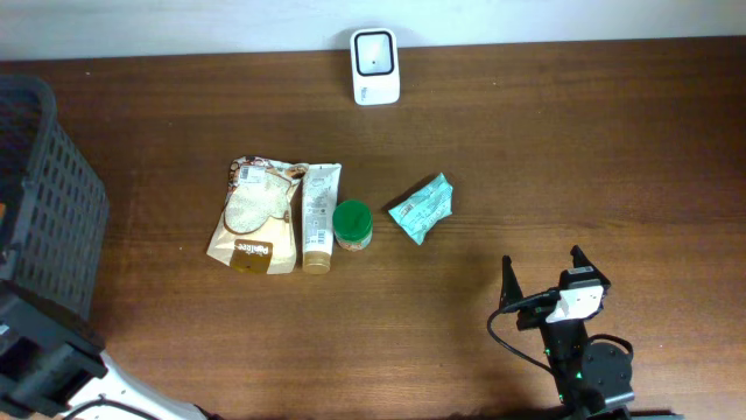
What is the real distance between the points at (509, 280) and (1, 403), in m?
0.58
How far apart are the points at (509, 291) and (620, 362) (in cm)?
16.1
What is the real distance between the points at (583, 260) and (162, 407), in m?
0.57
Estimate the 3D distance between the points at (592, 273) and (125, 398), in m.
0.60
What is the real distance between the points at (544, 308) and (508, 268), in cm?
7.5
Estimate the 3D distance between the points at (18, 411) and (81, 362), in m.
0.06
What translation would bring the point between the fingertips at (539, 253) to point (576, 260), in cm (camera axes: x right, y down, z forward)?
5.3, 1.0, -0.3
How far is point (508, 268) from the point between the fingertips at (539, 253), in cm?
6.0
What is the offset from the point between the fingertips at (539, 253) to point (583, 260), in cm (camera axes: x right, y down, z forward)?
5.4, 0.8, -2.6
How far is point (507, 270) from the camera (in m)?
0.74
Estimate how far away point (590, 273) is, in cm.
72.4
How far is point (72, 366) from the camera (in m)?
0.51
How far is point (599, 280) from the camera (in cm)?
71.3
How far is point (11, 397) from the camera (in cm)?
48.5
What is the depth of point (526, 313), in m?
0.70
